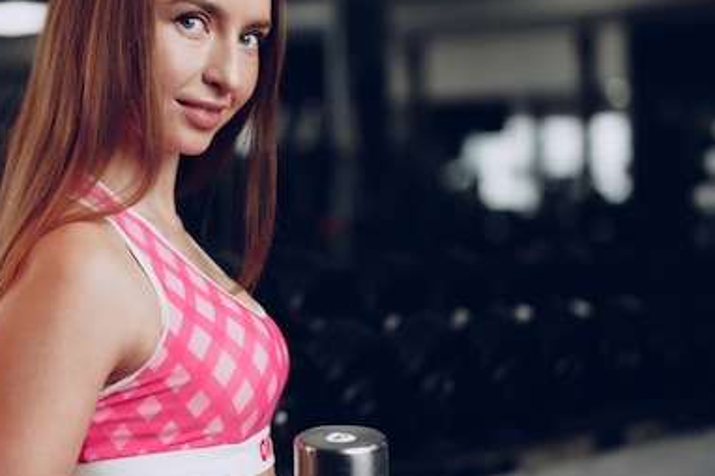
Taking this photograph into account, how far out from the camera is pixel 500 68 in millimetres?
8165

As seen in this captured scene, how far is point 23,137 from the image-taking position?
934mm

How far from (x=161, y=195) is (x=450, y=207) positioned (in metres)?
4.61

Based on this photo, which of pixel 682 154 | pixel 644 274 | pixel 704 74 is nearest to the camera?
pixel 644 274

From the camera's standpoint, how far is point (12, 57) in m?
7.32

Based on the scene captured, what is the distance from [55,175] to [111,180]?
49 millimetres

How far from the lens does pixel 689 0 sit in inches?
265

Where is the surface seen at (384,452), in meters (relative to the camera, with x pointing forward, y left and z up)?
(0.74, -0.01, -0.11)

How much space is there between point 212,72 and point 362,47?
3049 millimetres

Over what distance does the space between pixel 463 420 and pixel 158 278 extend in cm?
97

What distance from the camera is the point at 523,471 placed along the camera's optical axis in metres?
2.56

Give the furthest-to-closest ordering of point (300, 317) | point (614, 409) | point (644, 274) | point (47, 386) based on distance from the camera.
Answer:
point (644, 274) → point (614, 409) → point (300, 317) → point (47, 386)

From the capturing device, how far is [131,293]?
2.76 feet

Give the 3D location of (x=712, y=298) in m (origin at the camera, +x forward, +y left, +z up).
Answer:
(2.46, -0.61, -0.10)

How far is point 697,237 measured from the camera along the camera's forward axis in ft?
16.7

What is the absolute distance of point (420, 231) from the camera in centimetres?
453

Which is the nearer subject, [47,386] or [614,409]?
[47,386]

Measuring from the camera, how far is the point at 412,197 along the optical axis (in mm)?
4597

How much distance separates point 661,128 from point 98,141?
607 centimetres

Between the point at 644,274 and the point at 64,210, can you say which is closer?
the point at 64,210

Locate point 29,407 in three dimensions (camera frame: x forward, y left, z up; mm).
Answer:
(777, 183, -94)

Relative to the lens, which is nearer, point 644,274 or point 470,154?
point 644,274

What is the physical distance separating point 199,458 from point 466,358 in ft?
3.07
